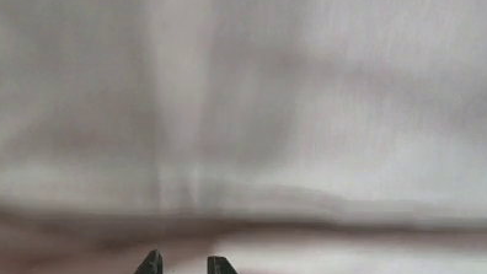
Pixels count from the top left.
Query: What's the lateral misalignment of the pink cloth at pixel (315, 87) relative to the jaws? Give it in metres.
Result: That's 0.039 metres to the right.
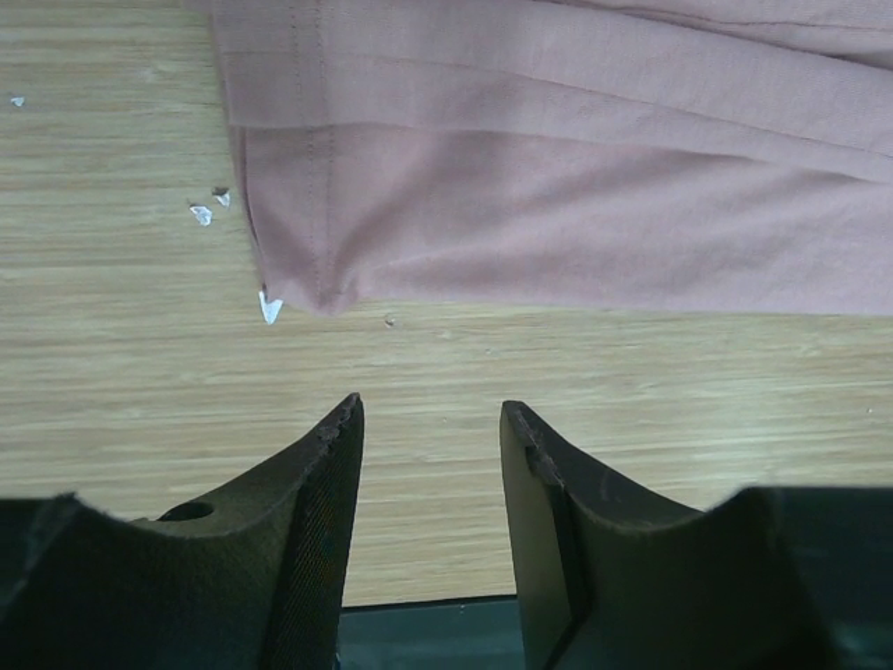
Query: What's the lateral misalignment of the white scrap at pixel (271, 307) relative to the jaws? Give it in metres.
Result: That's 0.066 metres to the left.
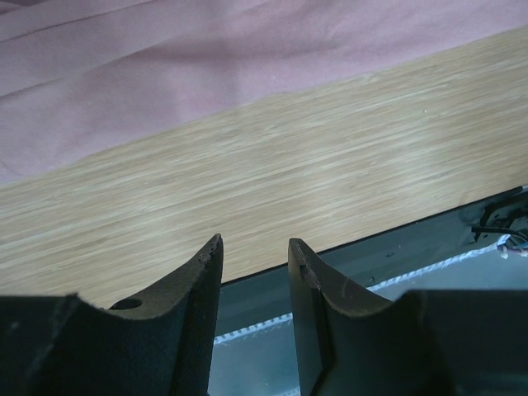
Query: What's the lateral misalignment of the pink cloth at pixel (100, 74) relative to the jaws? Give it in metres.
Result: That's 0.085 metres to the left.
